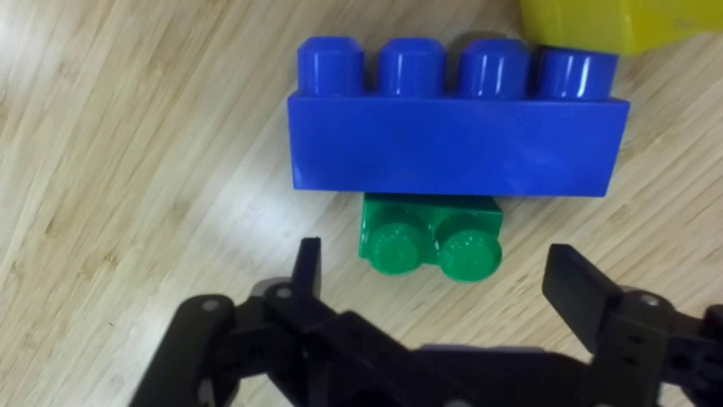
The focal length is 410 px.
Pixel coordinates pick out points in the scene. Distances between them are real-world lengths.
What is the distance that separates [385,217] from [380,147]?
3.1cm

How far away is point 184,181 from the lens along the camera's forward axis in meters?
0.20

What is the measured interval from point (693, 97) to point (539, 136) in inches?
3.23

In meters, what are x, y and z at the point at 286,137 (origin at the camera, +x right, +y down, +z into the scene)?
(-0.034, -0.031, 0.187)

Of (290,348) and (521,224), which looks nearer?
(290,348)

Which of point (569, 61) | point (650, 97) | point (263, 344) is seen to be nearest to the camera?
point (263, 344)

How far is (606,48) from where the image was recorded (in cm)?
10.9

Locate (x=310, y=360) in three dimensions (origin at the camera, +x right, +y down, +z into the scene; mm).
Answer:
(-12, 36, 97)

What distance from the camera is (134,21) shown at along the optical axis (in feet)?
0.56

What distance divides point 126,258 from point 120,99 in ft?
0.27

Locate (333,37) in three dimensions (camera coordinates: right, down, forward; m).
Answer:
(-0.011, -0.069, 0.169)

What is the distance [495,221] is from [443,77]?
0.223ft

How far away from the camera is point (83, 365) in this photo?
249 millimetres

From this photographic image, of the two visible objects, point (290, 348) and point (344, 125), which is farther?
point (344, 125)

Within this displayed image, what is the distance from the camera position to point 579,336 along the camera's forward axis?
136 millimetres

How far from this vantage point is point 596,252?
0.21 m

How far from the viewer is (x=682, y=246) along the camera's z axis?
206mm

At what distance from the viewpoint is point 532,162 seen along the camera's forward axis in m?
0.16

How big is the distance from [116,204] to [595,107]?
0.21 m

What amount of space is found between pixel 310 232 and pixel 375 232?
5.0 cm

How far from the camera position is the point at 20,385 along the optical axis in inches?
10.24

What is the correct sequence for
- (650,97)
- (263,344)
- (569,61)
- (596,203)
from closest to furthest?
(263,344) → (569,61) → (650,97) → (596,203)
